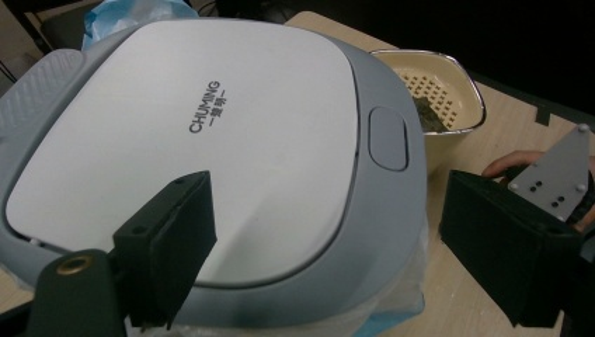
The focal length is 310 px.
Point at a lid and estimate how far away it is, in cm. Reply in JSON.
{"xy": [222, 97], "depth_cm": 16.7}
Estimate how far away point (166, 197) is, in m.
0.079
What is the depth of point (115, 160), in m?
0.143
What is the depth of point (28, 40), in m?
1.166
